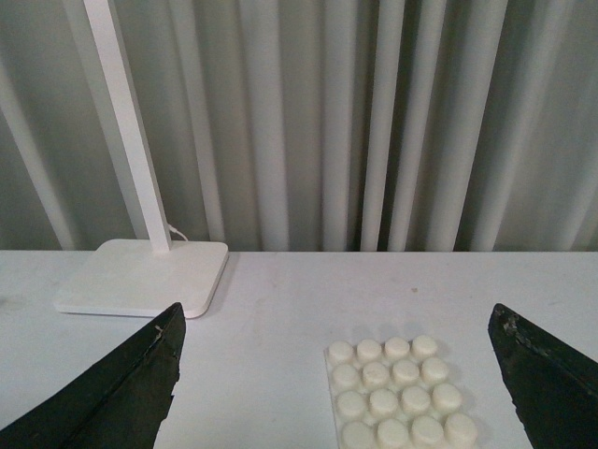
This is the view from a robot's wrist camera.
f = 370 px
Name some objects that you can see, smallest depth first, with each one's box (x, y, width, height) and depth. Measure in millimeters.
white bumpy tray: [325, 335, 152, 114]; 383 mm
white lamp: [54, 0, 174, 318]; 532 mm

